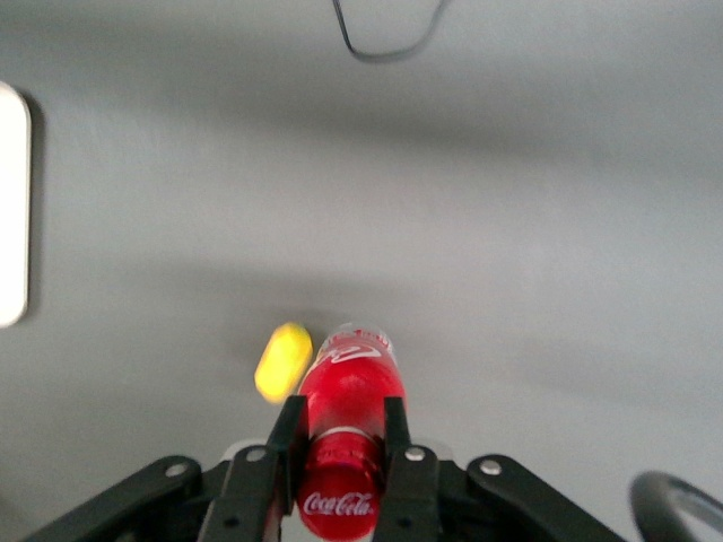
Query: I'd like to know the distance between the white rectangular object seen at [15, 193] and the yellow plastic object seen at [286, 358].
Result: approx 0.357 m
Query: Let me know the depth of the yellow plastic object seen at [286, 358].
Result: That's 0.450 m.
